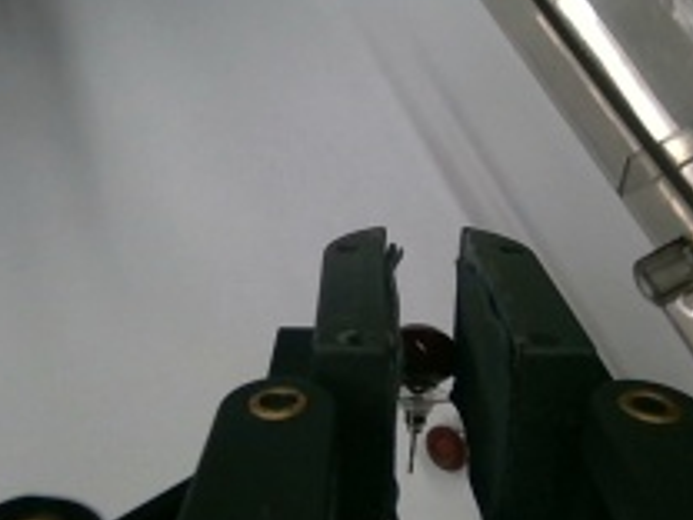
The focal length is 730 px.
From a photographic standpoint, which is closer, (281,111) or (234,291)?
(234,291)

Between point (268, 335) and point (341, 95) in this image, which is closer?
point (268, 335)

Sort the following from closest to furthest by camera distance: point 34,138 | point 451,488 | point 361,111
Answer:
point 451,488 < point 361,111 < point 34,138

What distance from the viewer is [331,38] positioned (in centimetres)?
23.4

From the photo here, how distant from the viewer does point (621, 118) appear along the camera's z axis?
13.5cm

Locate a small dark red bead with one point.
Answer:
(421, 351)

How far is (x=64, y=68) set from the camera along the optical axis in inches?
9.96

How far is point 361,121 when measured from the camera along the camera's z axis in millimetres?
220

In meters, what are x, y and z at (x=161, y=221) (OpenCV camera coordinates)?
(-0.056, -0.012, 0.220)

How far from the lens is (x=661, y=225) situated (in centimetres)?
14.3

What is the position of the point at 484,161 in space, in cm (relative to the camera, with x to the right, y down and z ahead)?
(4.0, -2.8, 20.7)

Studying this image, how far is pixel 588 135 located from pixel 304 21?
0.385ft

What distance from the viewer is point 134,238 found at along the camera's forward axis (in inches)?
8.65

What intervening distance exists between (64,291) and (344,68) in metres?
0.11

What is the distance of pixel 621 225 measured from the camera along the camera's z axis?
192mm

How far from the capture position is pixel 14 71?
10.11 inches

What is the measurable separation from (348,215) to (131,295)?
0.07 m
